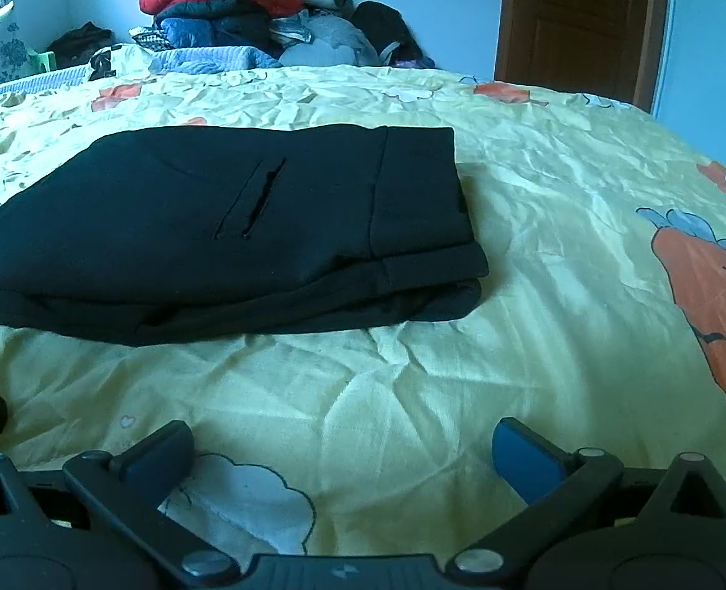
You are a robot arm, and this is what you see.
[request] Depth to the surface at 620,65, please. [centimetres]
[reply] Approx. 206.7 centimetres
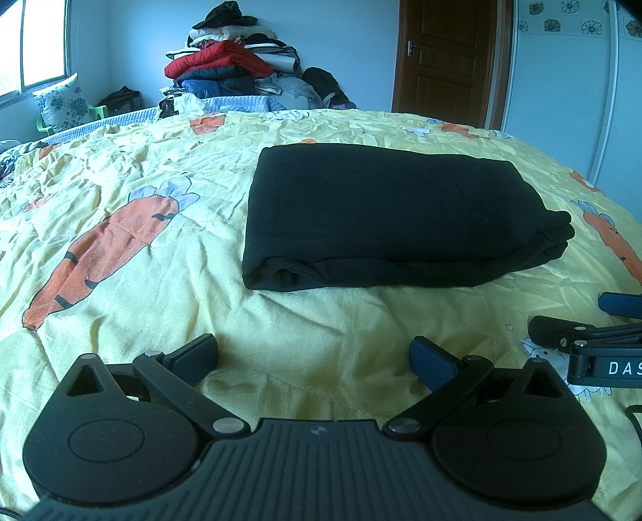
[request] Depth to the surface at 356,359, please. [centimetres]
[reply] Approx. 13.9 centimetres
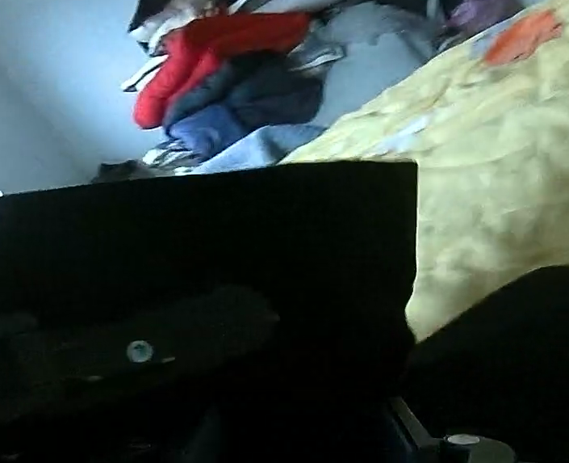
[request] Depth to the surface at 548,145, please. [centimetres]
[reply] Approx. 33.4 centimetres
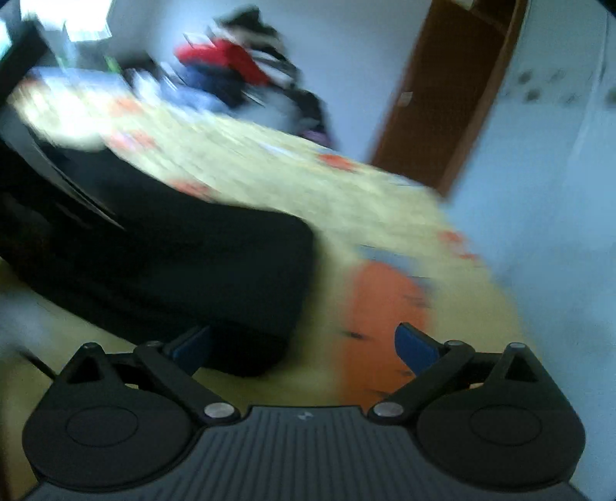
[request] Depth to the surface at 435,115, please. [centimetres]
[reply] Approx. 211.2 centimetres
